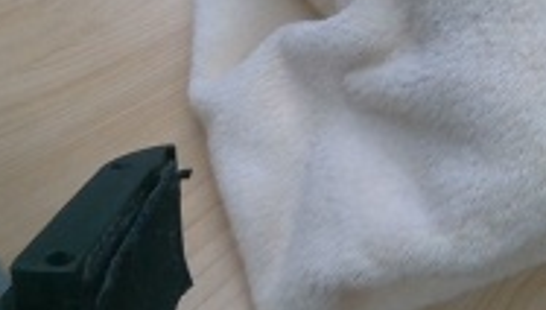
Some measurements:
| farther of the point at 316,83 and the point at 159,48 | The point at 159,48. |
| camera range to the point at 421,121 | 209 mm. |
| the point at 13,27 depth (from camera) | 311 mm. |
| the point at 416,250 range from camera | 198 mm. |
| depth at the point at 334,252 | 209 mm. |
